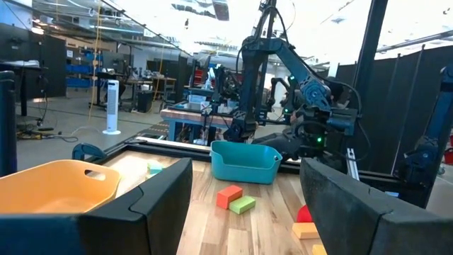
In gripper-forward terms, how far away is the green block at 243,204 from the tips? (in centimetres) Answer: 31.7 centimetres.
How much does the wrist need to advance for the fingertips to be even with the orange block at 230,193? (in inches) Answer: 13.2 inches.
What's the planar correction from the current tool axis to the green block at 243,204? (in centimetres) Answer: Right 2.2 centimetres and down 26.8 centimetres.
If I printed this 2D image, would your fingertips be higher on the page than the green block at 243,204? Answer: Yes.
